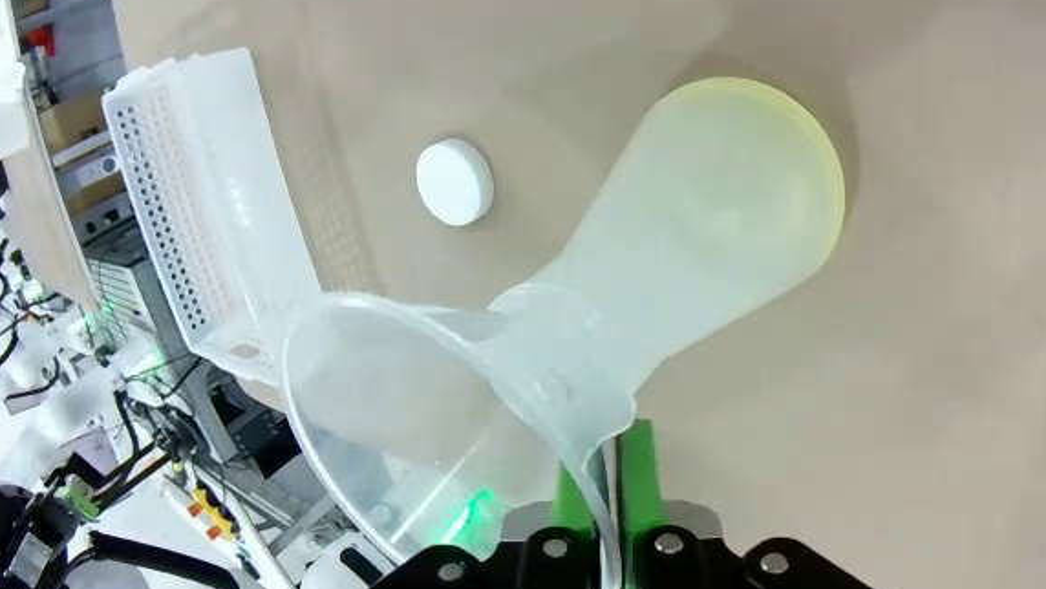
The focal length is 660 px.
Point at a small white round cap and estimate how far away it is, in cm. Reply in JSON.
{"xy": [454, 174], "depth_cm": 38.6}
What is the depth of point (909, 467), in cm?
32.3
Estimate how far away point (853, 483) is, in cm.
34.9
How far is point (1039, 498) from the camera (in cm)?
28.5
